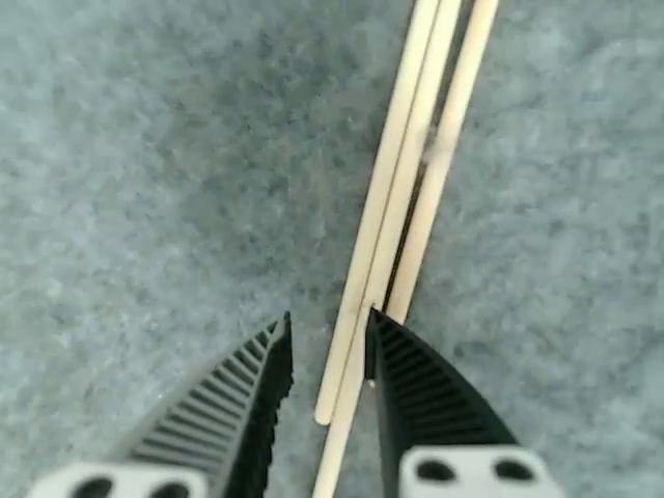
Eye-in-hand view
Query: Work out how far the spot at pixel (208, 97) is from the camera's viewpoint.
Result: 5.2 inches from the camera.
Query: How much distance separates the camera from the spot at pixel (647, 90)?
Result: That's 4.9 inches.
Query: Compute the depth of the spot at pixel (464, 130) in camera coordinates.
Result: Roughly 5.1 inches.
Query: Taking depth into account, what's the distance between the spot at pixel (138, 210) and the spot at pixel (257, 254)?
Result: The distance is about 1.5 inches.
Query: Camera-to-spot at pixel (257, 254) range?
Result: That's 5.3 inches.
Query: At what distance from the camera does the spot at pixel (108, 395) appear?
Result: About 5.7 inches from the camera.
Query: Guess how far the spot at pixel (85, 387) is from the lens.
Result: Its depth is about 5.7 inches.
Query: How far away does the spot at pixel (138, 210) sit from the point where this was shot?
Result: Maybe 5.4 inches.
